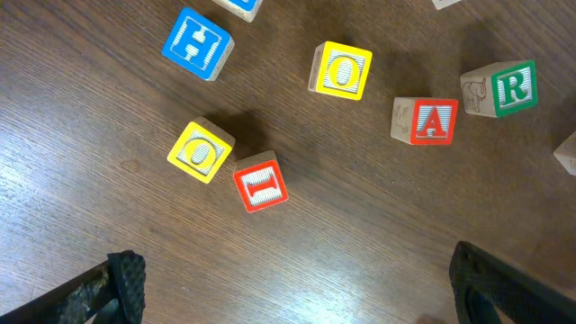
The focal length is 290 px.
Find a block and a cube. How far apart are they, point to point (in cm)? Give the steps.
Block: pixel (340, 64), depth ≈ 17.7 cm
Cube: pixel (499, 85), depth ≈ 18.8 cm
Gap across the image ≈ 10.6 cm
Depth gap = 18.8 − 17.7 = 1.1 cm
Total distance = √(gap across the image² + depth gap²) = √(10.6² + 1.1²) = 10.7 cm
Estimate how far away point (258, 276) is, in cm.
24.4
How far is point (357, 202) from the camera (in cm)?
23.4
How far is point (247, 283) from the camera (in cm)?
24.5
